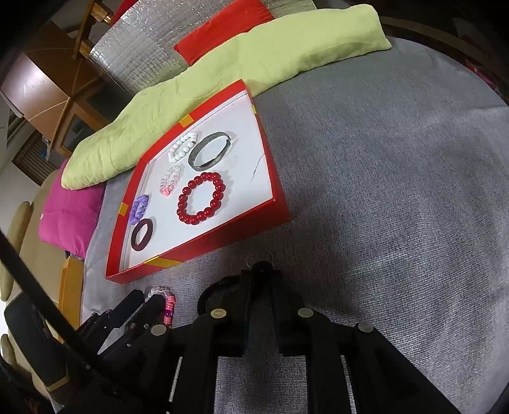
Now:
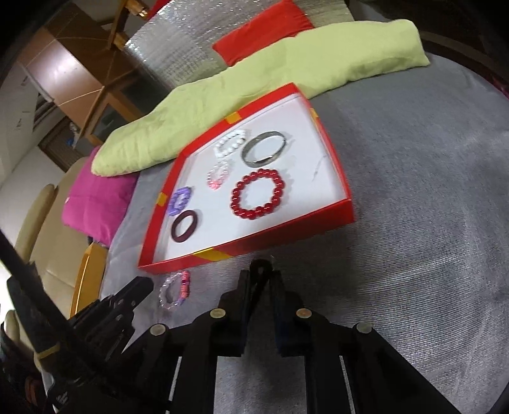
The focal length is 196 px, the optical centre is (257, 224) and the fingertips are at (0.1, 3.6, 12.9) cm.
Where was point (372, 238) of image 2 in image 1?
[307, 236]
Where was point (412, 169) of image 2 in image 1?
[356, 158]
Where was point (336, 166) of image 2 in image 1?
[268, 164]
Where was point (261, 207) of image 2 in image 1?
[201, 212]
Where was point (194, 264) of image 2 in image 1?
[150, 271]
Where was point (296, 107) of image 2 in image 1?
[244, 105]
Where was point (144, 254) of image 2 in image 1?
[110, 265]
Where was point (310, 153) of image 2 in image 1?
[251, 152]
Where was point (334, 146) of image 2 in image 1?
[276, 141]
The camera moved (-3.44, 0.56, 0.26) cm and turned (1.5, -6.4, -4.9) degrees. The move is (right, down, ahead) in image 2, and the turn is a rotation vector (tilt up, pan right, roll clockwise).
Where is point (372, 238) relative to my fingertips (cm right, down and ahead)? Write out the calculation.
In image 1: (307, 236)
Lens distortion: too large to triangulate
Depth ≈ 12.2 cm
Right of the camera ≈ 8.2 cm
Down from the camera ≈ 1.0 cm
From the fingertips = (right, down, depth) − fingertips = (8.2, 1.0, 12.2) − (0.1, 3.6, 12.9) = (8.1, -2.6, -0.7) cm
Would closing now pinch that exact spot? no
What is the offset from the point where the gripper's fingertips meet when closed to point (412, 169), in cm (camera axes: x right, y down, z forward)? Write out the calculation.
In image 1: (356, 158)
Lens distortion: too large to triangulate
Depth ≈ 12.5 cm
Right of the camera ≈ 13.3 cm
Down from the camera ≈ -4.7 cm
From the fingertips = (right, down, depth) − fingertips = (13.3, -4.7, 12.5) − (0.1, 3.6, 12.9) = (13.2, -8.3, -0.4) cm
Would closing now pinch that exact spot? no
